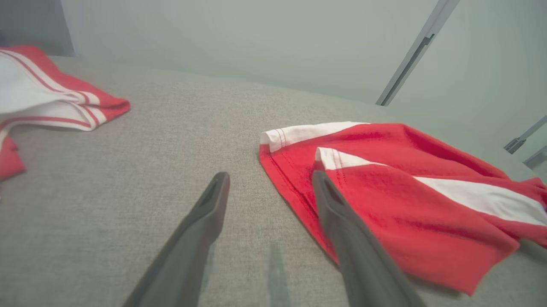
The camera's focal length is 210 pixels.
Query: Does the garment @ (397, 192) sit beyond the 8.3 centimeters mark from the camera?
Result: yep
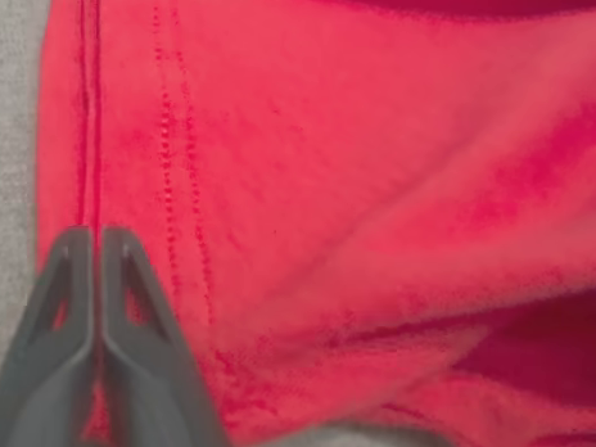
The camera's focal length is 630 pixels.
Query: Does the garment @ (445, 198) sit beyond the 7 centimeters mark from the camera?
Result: yep
